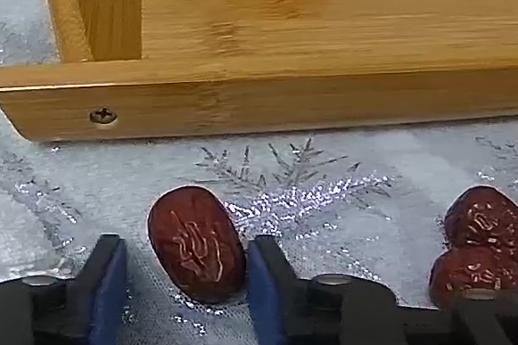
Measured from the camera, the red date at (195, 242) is 6.3 in away.
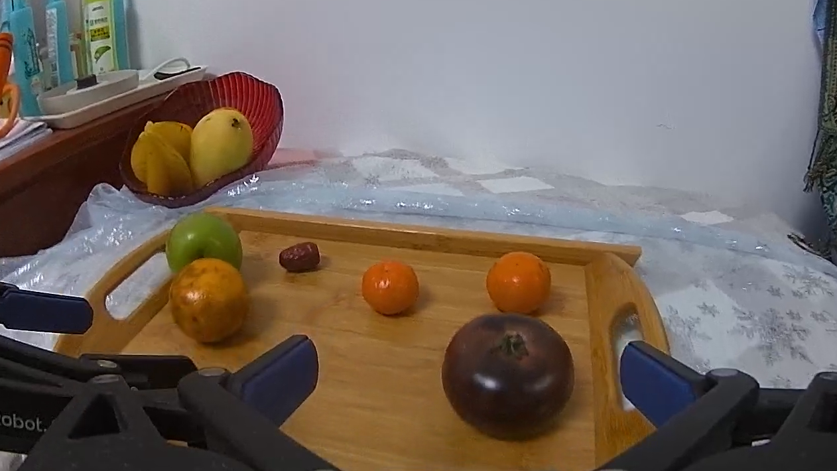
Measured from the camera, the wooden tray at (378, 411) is 9.6 in away.
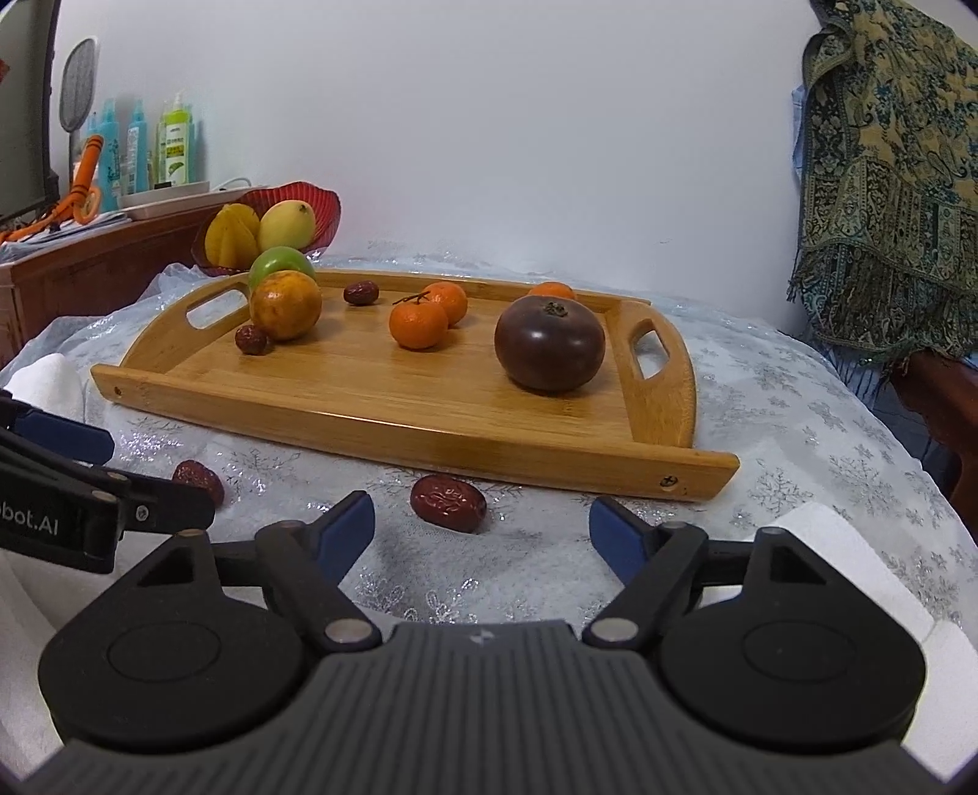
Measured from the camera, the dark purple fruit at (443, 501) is 6.8 in away.
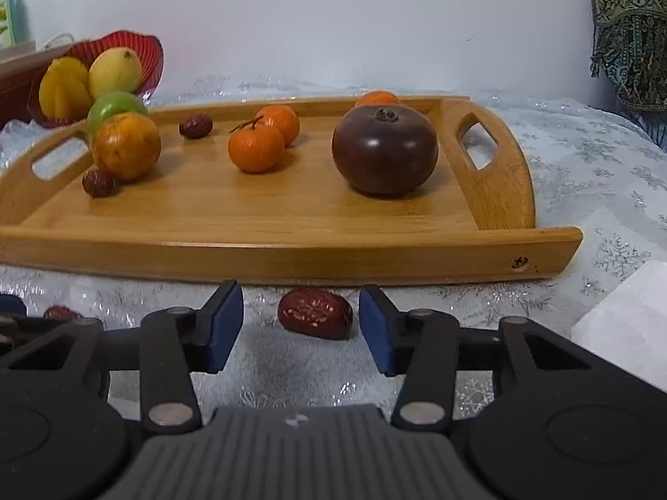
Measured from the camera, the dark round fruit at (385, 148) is 9.3 in away.
